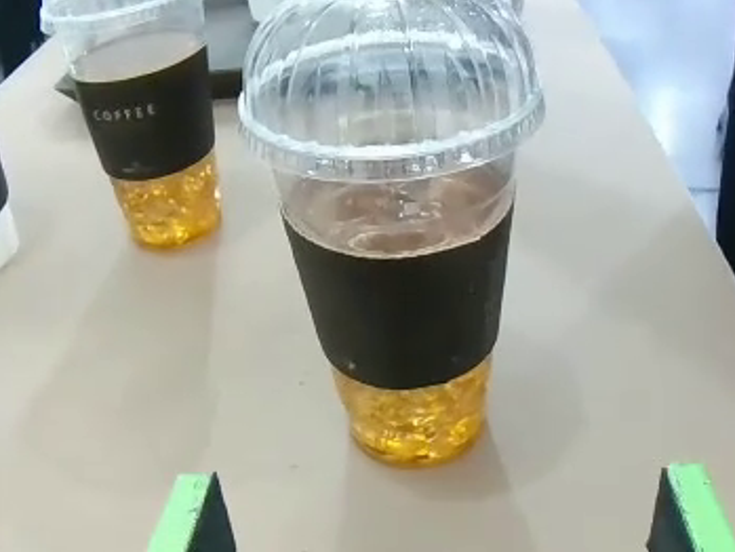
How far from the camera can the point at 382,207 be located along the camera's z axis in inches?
8.04

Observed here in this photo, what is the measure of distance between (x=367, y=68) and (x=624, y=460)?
0.184 meters

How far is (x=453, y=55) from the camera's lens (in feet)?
0.630

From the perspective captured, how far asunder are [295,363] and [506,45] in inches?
7.68

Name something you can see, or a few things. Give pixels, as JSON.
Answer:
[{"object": "clear cup", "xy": [392, 222]}]

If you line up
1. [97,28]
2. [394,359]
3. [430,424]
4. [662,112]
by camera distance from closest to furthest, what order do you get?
[394,359]
[430,424]
[97,28]
[662,112]

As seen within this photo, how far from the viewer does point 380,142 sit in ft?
0.637

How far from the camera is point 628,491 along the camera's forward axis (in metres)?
0.269

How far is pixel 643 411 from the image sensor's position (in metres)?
0.300

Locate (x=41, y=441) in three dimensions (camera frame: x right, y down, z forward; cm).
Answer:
(-14.9, 7.4, 32.1)

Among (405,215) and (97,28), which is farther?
(97,28)

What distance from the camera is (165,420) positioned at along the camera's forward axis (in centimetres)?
32.5

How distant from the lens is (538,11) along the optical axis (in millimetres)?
719

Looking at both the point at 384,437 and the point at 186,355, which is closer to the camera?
the point at 384,437

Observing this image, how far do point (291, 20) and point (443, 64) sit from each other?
4.3 centimetres

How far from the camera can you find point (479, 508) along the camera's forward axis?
0.272 metres

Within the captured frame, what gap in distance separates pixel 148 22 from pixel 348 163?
20.2cm

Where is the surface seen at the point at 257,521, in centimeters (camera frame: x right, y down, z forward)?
(-4.3, 9.2, 27.8)
